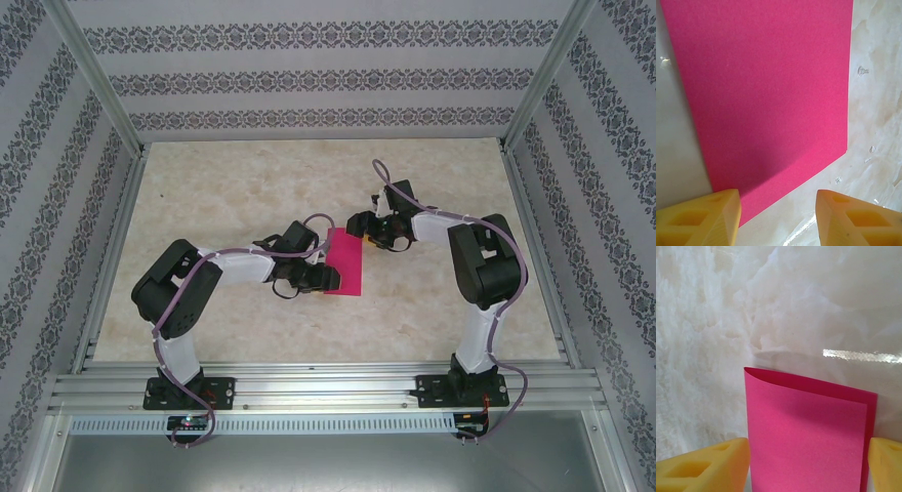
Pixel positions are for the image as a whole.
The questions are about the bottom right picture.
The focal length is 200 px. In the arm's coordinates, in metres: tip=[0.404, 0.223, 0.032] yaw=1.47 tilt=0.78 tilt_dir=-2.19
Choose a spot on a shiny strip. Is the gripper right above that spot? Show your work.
Shiny strip: pixel (890, 358)
Going straight down, the gripper lands at: (825, 438)
Gap right in the picture: about 0.028 m
Gap up in the picture: about 0.041 m
Picture right, in the arm's axes = (cos(yaw), sin(yaw)) = (cos(1.47), sin(1.47)) = (0.101, 0.995)
Picture up, in the arm's axes = (-sin(yaw), cos(yaw)) = (-0.995, 0.101)
Move = gap right * picture right + gap up * picture up = 0.028 * (0.101, 0.995) + 0.041 * (-0.995, 0.101) = (-0.038, 0.032) m
New position = tip + move = (0.404, 0.223) + (-0.038, 0.032) = (0.366, 0.255) m
Distance to move = sqrt((-0.038)^2 + 0.032^2) = 0.050 m
Lined up (within 0.02 m)? 0.050 >= 0.02, so no
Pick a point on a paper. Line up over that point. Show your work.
Paper: pixel (805, 435)
Going straight down, the gripper lands at: (825, 438)
Gap right in the picture: about -0.014 m
Gap up in the picture: about -0.002 m
Picture right, in the arm's axes = (cos(yaw), sin(yaw)) = (cos(1.47), sin(1.47)) = (0.101, 0.995)
Picture up, in the arm's axes = (-sin(yaw), cos(yaw)) = (-0.995, 0.101)
Move = gap right * picture right + gap up * picture up = -0.014 * (0.101, 0.995) + (-0.002) * (-0.995, 0.101) = (0.001, -0.014) m
New position = tip + move = (0.404, 0.223) + (0.001, -0.014) = (0.405, 0.209) m
Distance to move = sqrt(0.001^2 + (-0.014)^2) = 0.014 m
Lined up to begin with (within 0.02 m)? 0.014 < 0.02, so yes
